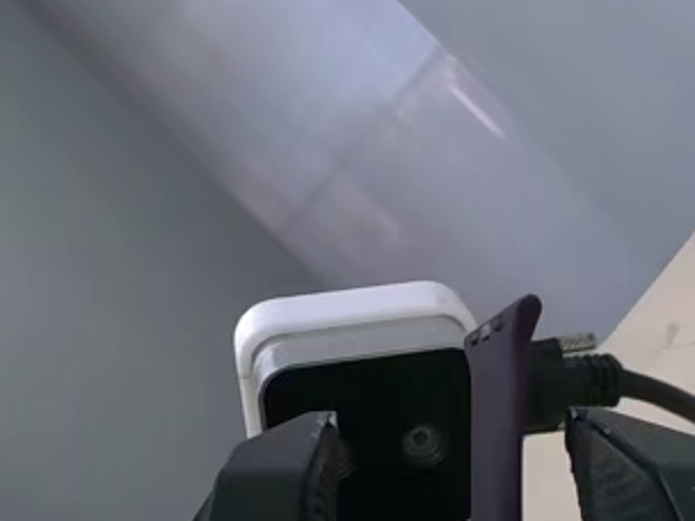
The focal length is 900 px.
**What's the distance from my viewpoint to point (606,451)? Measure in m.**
Estimated at 0.085 m.

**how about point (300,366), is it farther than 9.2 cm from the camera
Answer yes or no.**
Yes.

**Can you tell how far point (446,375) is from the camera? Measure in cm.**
Estimated at 16.4 cm.

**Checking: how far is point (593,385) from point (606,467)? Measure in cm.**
Straight line: 9.7 cm.

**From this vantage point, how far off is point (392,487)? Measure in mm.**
169 mm or so.

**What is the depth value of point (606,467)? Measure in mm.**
85 mm from the camera.

